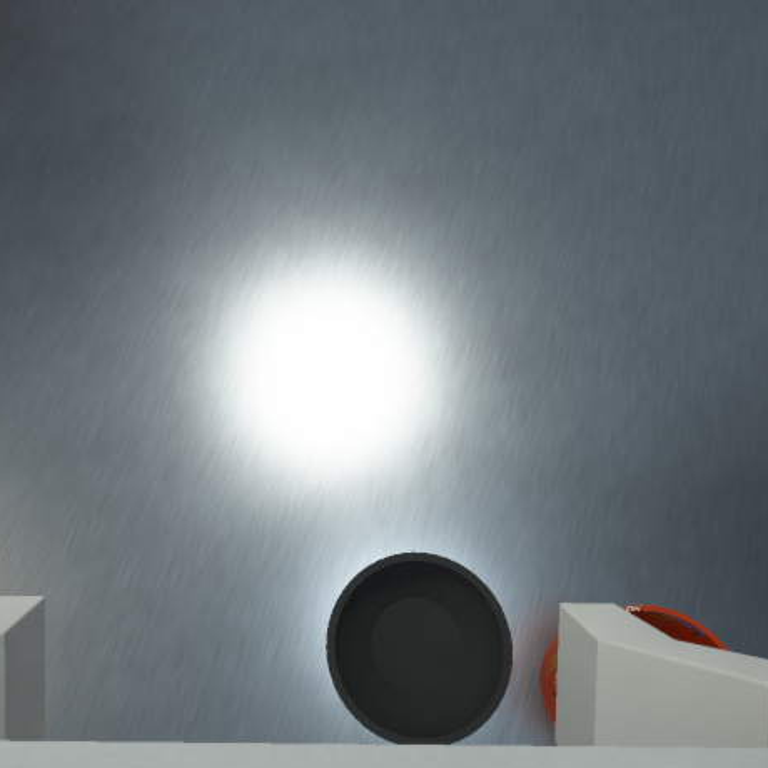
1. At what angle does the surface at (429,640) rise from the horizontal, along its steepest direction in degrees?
0°
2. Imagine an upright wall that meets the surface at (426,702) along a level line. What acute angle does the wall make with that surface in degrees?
46°
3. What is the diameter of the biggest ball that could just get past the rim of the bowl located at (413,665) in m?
0.08 m
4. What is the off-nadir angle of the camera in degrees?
19°
